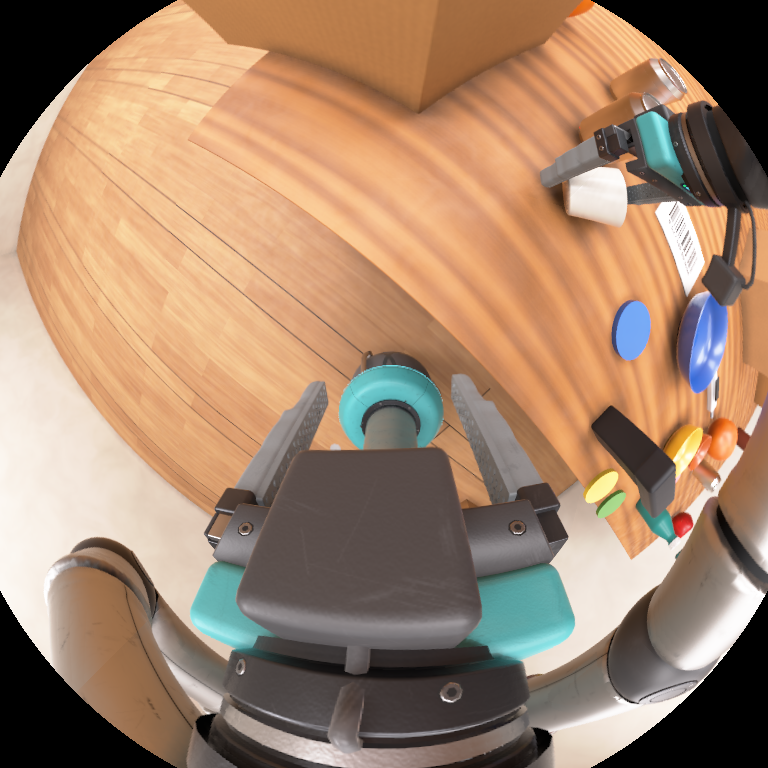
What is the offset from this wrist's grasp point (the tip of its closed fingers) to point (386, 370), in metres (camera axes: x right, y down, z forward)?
(0.005, -0.045, 0.644)

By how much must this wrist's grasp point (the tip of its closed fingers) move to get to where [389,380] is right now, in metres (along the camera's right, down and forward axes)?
(0.014, -0.014, 0.624)

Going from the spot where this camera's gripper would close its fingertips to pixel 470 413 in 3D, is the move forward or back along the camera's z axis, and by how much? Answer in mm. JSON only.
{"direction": "back", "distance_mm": 47}

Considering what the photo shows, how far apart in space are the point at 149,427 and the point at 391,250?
7.321ft

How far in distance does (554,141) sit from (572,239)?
0.409ft

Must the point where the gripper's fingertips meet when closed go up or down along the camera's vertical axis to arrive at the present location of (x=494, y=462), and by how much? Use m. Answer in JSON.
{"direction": "down", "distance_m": 0.025}

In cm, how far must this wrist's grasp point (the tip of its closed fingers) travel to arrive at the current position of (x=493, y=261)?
17.8

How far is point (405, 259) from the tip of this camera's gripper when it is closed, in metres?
0.142

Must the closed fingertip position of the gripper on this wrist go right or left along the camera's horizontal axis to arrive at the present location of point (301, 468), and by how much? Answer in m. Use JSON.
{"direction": "left", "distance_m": 0.018}

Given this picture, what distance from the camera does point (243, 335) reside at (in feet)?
3.743

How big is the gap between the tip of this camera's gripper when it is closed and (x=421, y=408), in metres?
0.666

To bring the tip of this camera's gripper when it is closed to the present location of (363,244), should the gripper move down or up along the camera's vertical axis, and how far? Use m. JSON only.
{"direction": "up", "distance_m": 0.139}

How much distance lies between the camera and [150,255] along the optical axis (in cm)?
93.9

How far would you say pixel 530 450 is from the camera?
137.8 centimetres

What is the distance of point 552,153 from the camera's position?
167 millimetres

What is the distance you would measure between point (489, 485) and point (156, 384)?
6.383 feet

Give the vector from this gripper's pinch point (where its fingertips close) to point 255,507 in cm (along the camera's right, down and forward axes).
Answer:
(-3.8, 3.1, -10.8)

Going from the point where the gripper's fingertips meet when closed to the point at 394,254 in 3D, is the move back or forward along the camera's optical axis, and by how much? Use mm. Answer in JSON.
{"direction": "forward", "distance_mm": 65}

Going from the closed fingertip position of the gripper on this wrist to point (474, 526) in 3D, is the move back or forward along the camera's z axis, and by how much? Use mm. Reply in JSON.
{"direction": "back", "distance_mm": 116}

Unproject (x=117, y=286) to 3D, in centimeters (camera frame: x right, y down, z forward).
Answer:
(-174.3, -63.8, 99.3)
